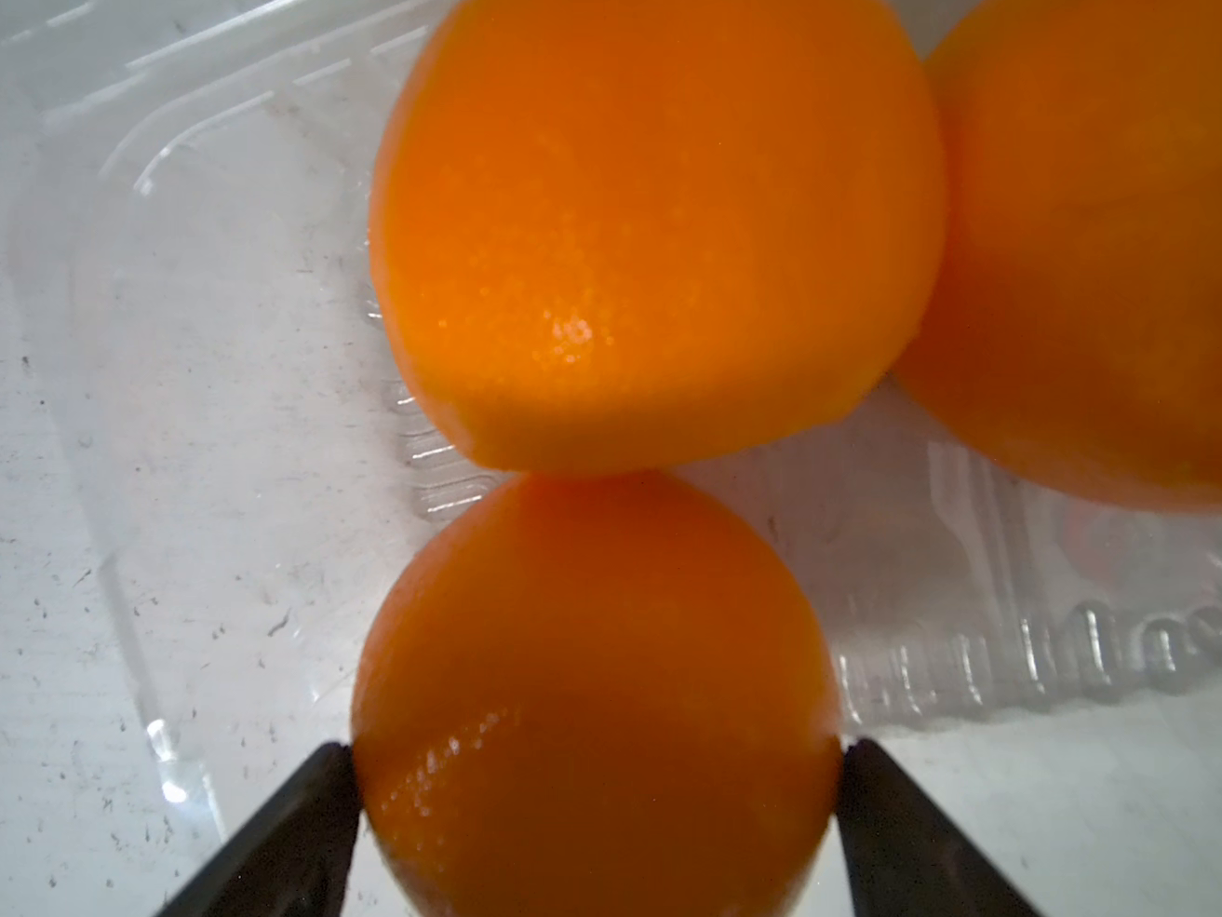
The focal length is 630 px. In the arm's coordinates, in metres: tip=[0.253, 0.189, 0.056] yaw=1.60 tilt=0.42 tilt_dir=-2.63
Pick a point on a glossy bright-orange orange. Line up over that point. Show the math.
Glossy bright-orange orange: pixel (594, 721)
Spot straight below the gripper: (602, 772)
Gap right in the image ≈ 0.002 m
Gap up in the image ≈ 0.017 m
Image right, in the arm's axes = (cos(yaw), sin(yaw)) = (cos(1.60), sin(1.60)) = (-0.029, 1.000)
Image up, in the arm's axes = (-sin(yaw), cos(yaw)) = (-1.000, -0.029)
Move = gap right * image right + gap up * image up = 0.002 * (-0.029, 1.000) + 0.017 * (-1.000, -0.029) = (-0.017, 0.002) m
Target = tip + move = (0.253, 0.189) + (-0.017, 0.002) = (0.236, 0.191) m
Distance to move = sqrt((-0.017)^2 + 0.002^2) = 0.017 m
Lined up to begin with (within 0.02 m)? 0.017 < 0.02, so yes
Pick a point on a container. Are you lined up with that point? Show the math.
Container: pixel (208, 12)
Spot straight below the gripper: (602, 772)
Gap right in the image ≈ -0.101 m
Gap up in the image ≈ 0.132 m
Image right, in the arm's axes = (cos(yaw), sin(yaw)) = (cos(1.60), sin(1.60)) = (-0.029, 1.000)
Image up, in the arm's axes = (-sin(yaw), cos(yaw)) = (-1.000, -0.029)
Move = gap right * image right + gap up * image up = -0.101 * (-0.029, 1.000) + 0.132 * (-1.000, -0.029) = (-0.129, -0.105) m
Target = tip + move = (0.253, 0.189) + (-0.129, -0.105) = (0.124, 0.084) m
Distance to move = sqrt((-0.129)^2 + (-0.105)^2) = 0.166 m
Lined up (within 0.02 m)? 0.166 >= 0.02, so no
